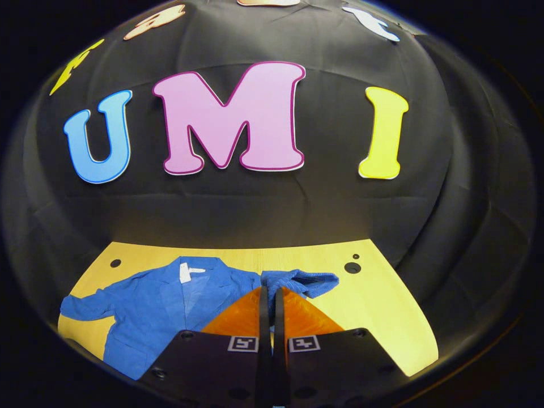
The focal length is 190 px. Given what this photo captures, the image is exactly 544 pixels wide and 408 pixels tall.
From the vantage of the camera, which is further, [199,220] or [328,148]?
[199,220]

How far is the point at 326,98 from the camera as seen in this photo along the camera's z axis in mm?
339

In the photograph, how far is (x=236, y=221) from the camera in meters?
0.540

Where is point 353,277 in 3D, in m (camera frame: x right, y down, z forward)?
(0.245, 0.245, 0.459)

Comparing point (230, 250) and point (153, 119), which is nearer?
point (153, 119)

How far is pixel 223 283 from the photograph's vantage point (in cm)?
46.0

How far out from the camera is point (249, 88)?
31.4cm

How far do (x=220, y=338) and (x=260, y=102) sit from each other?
0.421 meters

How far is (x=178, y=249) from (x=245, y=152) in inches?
18.73

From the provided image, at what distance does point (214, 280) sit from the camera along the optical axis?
46.8cm

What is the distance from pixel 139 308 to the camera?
31.5 centimetres

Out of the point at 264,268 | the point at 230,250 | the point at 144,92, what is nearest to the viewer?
the point at 144,92

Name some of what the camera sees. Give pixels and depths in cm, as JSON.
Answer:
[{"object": "yellow tabletop", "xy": [383, 318], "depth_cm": 30.2}]

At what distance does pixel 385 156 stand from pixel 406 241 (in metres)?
0.492

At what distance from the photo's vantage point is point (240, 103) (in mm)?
334

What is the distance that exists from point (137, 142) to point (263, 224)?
45.8 cm

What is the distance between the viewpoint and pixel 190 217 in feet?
1.713

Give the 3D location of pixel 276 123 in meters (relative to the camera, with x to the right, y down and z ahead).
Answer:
(0.012, -0.202, 0.366)
